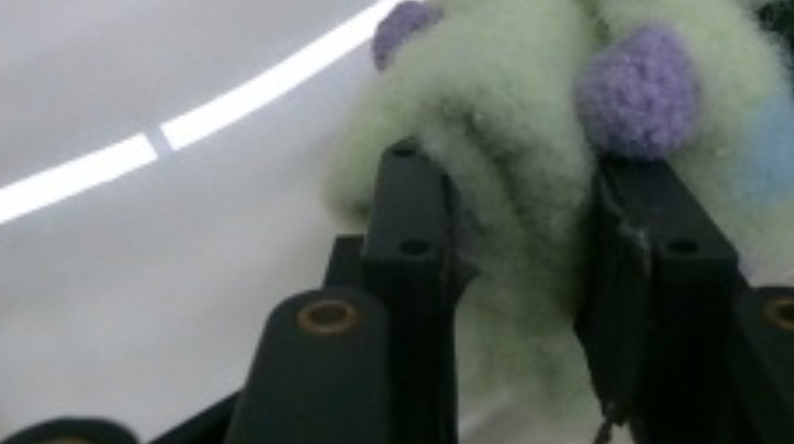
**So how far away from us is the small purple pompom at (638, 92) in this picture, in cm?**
9

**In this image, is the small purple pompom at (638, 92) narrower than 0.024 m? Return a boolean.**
True

